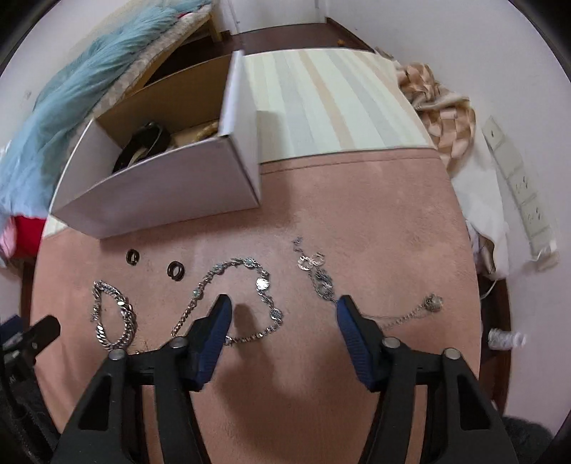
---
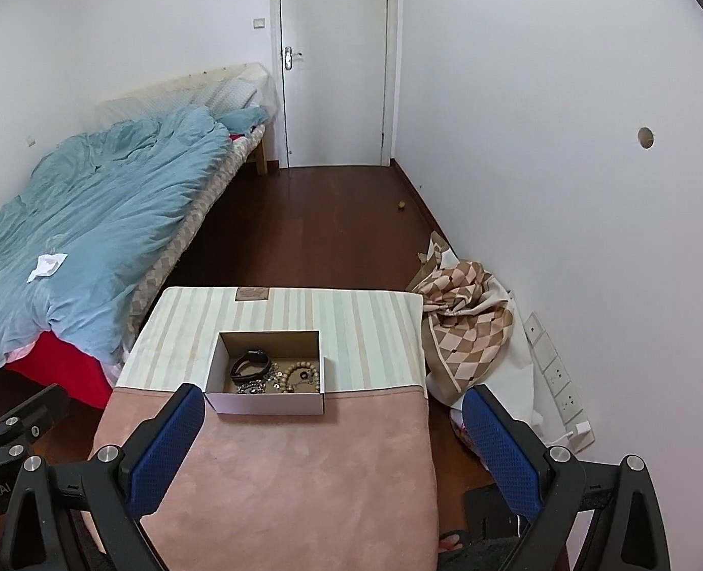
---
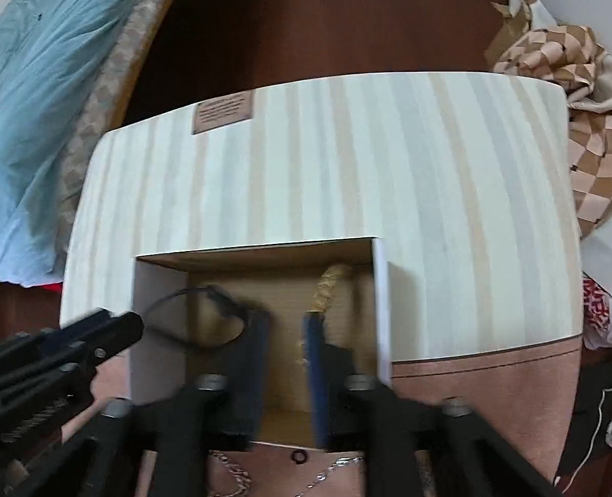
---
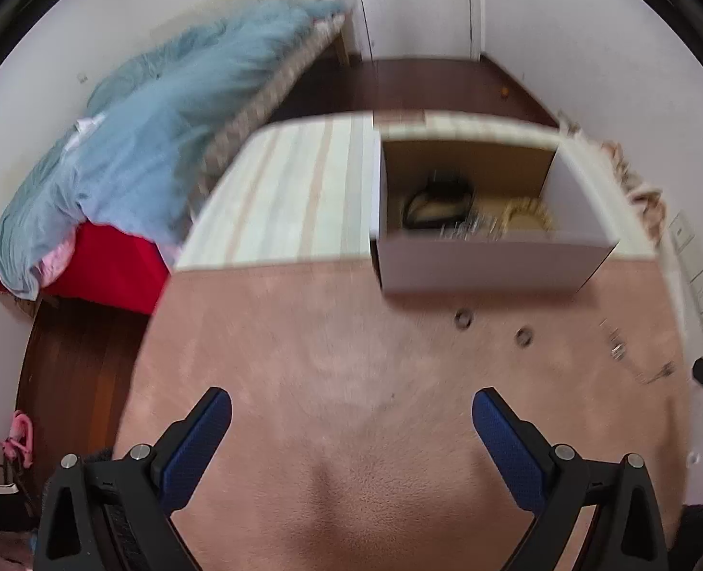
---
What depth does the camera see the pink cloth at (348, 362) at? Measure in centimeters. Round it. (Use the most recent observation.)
21
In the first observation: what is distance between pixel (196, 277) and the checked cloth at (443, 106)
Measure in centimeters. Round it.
71
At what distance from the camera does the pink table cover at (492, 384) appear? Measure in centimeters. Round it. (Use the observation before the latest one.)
19
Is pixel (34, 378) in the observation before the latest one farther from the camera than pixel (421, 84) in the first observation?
no
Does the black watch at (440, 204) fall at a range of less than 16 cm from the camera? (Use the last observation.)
no
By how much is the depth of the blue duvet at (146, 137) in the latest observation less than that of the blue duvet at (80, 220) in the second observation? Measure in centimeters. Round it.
42
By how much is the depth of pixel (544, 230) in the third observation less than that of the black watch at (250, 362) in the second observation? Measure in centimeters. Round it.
33
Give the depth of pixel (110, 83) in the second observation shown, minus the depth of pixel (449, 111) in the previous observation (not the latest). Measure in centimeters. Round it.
136
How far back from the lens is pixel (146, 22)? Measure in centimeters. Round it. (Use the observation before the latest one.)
51
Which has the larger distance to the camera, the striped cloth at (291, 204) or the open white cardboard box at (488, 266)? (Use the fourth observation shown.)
striped cloth
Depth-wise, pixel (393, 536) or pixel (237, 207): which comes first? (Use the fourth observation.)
pixel (393, 536)
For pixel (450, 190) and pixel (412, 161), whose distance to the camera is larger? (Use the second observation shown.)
pixel (412, 161)
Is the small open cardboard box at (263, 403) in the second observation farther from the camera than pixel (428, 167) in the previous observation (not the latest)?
yes
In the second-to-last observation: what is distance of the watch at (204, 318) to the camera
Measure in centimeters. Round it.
26
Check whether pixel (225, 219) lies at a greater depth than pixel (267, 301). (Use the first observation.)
yes
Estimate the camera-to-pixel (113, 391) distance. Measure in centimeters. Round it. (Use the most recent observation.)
70
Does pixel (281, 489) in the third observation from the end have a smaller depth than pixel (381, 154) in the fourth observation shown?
no
